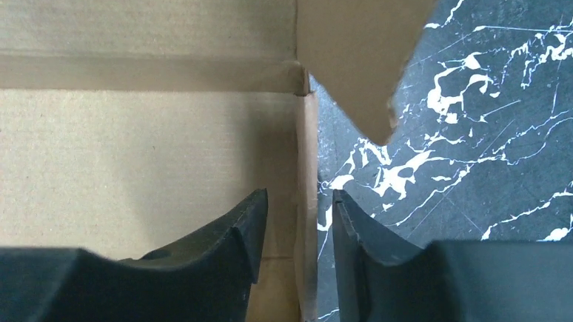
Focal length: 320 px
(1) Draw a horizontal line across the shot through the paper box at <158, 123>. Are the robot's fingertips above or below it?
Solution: Below.
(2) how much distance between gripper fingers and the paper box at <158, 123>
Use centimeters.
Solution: 8.2 centimeters.
